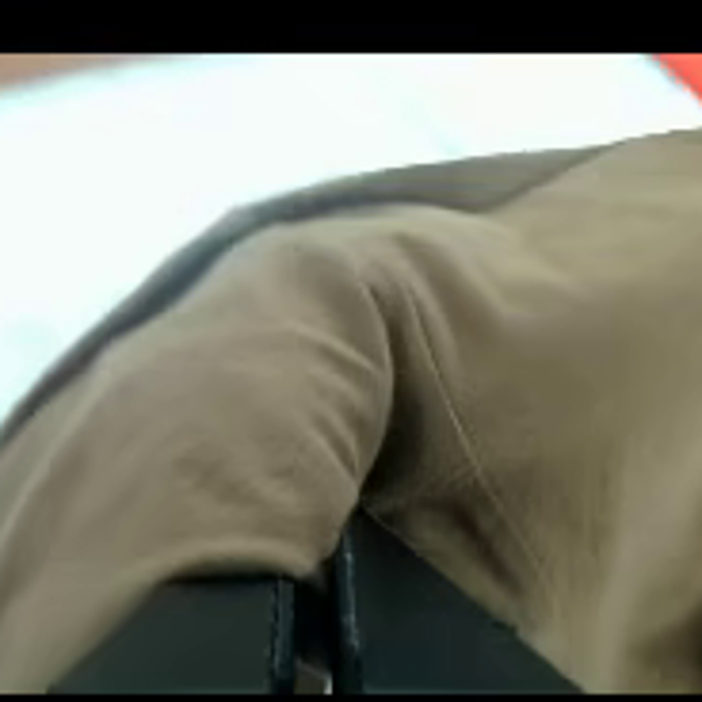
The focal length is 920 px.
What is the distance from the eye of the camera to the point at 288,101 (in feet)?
2.924

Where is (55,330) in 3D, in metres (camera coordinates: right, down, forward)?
(-0.217, -0.015, 0.667)

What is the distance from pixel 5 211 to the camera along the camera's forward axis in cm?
71.3

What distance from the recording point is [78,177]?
0.757m

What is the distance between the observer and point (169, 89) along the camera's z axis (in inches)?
33.56

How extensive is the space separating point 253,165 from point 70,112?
0.535 ft

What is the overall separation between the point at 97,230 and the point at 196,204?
0.091 m

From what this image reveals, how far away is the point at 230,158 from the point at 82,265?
7.32 inches

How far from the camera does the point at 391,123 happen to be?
913 millimetres

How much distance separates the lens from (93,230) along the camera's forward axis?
0.730 m

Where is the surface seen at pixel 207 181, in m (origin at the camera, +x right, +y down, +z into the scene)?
(-0.124, -0.147, 0.798)

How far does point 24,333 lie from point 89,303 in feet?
0.182

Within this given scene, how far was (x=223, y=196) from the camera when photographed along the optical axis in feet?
2.600

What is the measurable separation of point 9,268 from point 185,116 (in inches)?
9.44

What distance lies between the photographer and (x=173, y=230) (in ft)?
2.476

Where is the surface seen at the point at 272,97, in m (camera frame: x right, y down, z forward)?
(-0.075, -0.244, 0.888)

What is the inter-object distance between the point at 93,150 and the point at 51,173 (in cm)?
4.6

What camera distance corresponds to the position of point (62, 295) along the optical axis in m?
0.686
